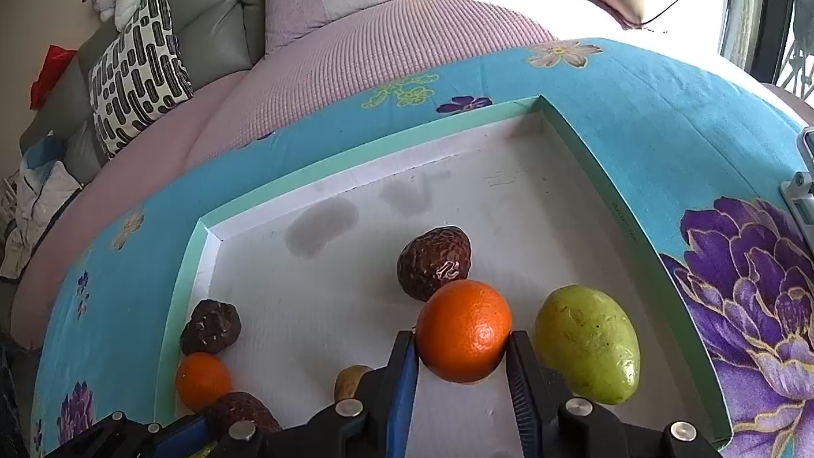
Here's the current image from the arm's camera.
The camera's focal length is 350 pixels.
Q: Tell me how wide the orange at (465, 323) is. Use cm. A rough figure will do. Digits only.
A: 3
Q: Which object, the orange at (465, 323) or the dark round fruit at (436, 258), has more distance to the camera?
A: dark round fruit
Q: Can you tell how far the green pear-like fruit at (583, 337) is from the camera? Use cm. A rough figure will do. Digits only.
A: 12
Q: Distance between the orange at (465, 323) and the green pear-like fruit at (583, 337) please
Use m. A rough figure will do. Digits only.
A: 0.05
